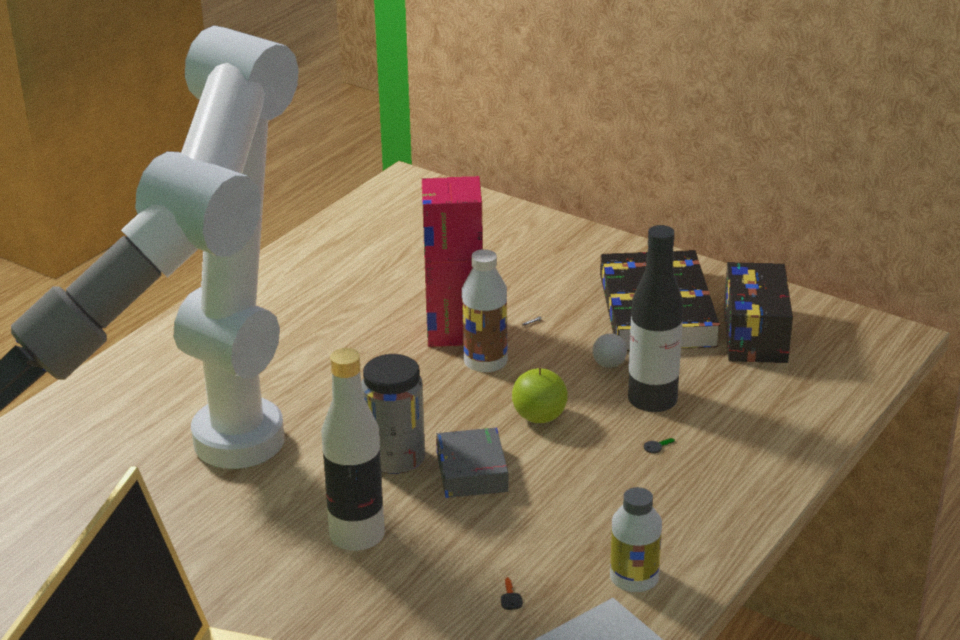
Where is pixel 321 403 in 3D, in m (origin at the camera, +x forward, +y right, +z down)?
(2.015, -0.192, 0.101)

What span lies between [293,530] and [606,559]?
0.341 metres

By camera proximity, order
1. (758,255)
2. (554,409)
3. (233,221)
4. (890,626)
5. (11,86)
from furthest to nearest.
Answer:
(11,86) → (890,626) → (758,255) → (554,409) → (233,221)

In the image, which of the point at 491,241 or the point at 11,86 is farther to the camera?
the point at 11,86

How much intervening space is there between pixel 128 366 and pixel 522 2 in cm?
75.3

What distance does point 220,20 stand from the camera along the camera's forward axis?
15.364 ft

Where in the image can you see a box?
(449, 252)

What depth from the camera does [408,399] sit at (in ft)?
6.038

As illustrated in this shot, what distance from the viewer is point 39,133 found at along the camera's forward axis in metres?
3.338

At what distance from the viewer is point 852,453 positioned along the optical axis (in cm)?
192.1

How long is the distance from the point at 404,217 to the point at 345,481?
2.421 ft

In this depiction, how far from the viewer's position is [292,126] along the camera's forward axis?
13.471 feet

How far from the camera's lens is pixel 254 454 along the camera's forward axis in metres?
1.899

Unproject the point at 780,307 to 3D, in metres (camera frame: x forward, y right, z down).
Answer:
(2.053, 0.370, -0.015)

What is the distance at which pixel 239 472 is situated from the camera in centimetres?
190.2

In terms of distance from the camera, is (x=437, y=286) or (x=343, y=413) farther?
(x=437, y=286)

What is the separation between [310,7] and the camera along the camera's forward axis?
4755 mm

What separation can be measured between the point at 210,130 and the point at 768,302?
0.775 meters
